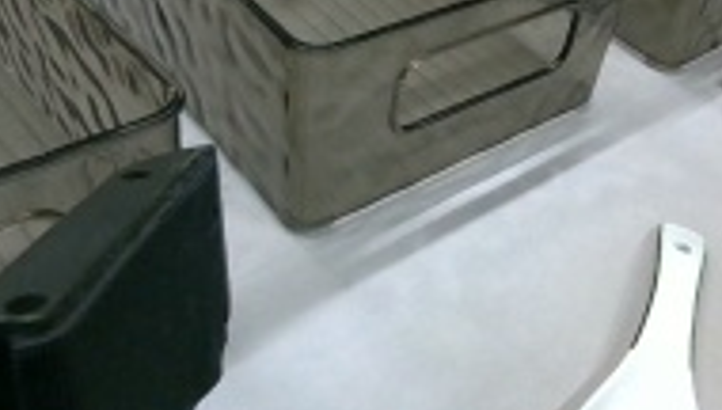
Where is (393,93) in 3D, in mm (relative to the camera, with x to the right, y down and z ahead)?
(11, -35, 257)

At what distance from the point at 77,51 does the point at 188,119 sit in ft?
0.227

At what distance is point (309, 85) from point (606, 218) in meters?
0.126

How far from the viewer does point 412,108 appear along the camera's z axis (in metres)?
0.328

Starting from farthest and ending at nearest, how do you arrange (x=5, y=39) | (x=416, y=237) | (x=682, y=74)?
(x=682, y=74), (x=5, y=39), (x=416, y=237)

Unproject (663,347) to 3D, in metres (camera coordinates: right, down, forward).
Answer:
(0.091, 0.043, 0.242)

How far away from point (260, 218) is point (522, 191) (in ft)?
0.311

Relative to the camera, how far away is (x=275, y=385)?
9.50 inches

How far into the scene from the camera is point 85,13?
23.4 cm

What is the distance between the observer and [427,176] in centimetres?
29.9

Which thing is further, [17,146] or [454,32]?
[17,146]

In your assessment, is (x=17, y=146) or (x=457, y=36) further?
(x=17, y=146)

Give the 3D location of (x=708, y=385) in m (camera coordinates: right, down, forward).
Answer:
(0.107, 0.056, 0.247)

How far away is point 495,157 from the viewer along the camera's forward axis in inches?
12.39

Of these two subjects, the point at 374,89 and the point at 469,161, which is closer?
the point at 374,89

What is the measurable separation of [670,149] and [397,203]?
0.120 meters

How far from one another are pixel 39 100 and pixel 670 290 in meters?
0.226

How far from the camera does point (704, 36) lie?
1.178ft

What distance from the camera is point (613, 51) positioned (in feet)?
1.228

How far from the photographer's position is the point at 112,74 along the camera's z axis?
0.777 ft

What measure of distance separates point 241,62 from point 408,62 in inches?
2.06

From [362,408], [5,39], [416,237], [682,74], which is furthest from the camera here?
[682,74]

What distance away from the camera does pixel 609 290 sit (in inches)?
10.69
